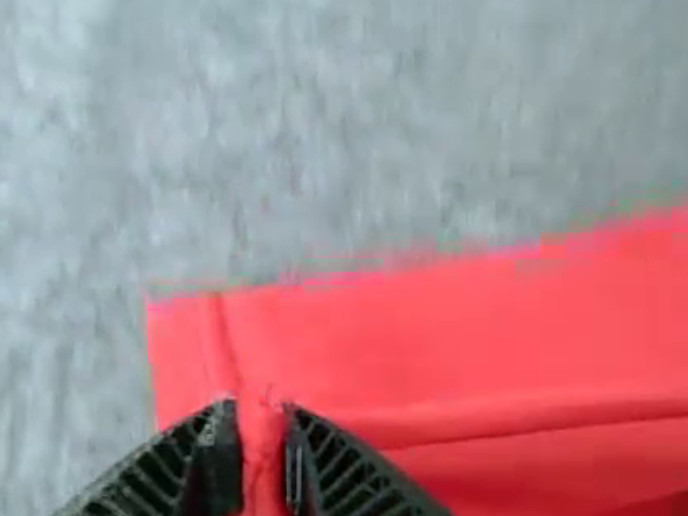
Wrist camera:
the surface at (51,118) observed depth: 21.1 cm
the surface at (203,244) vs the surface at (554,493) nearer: The surface at (554,493)
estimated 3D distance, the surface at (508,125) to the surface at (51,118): 13.0 cm
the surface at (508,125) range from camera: 21.7 cm
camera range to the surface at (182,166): 21.1 cm
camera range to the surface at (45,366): 19.8 cm
